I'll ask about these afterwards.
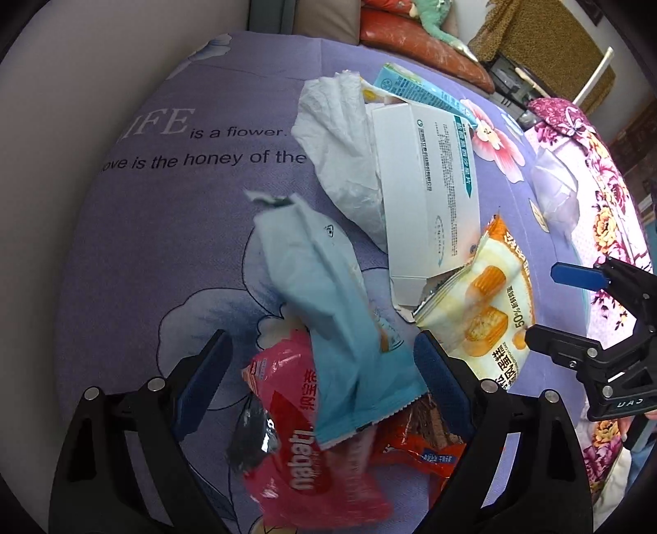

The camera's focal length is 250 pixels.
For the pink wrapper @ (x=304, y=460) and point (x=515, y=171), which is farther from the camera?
point (x=515, y=171)
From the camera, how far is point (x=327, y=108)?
127 millimetres
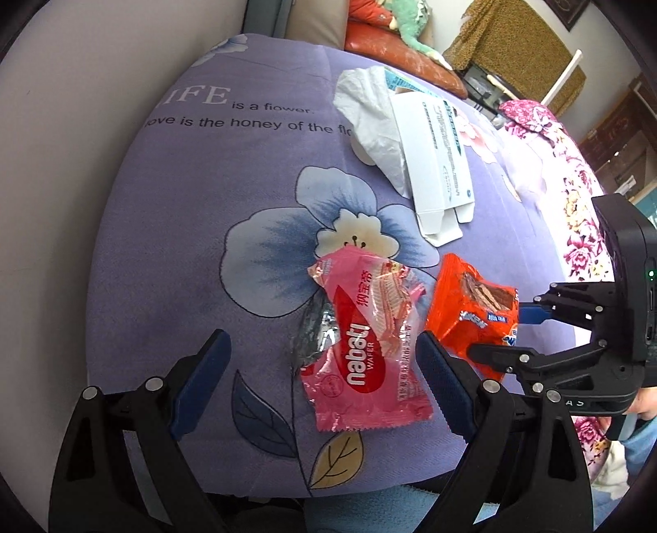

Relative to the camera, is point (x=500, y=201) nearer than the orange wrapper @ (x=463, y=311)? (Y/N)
N
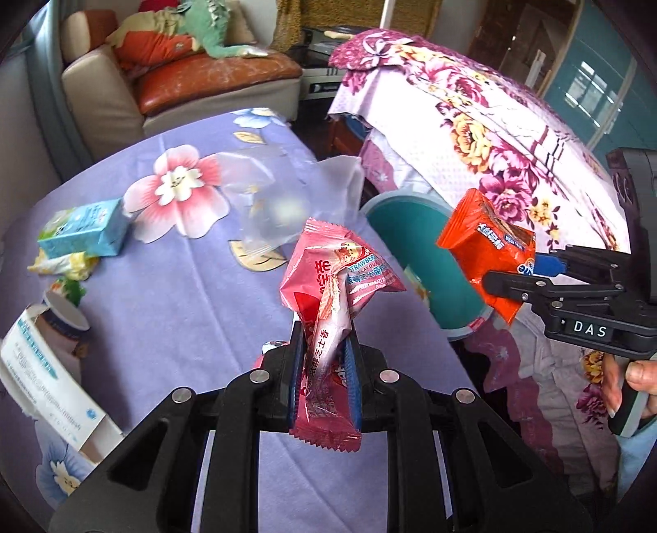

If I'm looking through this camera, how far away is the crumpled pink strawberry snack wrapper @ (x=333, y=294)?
109 millimetres
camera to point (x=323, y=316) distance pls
106 millimetres
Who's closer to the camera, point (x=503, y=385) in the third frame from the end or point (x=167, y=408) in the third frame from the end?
point (x=167, y=408) in the third frame from the end
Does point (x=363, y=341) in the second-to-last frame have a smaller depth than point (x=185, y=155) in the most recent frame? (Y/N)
Y
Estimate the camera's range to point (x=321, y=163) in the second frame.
206 millimetres
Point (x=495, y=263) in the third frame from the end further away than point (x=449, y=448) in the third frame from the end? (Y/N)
Y
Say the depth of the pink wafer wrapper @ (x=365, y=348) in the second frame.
134 millimetres
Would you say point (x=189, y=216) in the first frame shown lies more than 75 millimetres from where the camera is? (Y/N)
Y
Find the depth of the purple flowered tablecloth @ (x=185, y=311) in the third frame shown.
186 millimetres
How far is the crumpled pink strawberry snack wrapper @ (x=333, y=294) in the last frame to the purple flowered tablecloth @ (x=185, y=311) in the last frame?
144 millimetres
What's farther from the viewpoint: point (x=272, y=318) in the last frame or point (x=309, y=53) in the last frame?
point (x=309, y=53) in the last frame
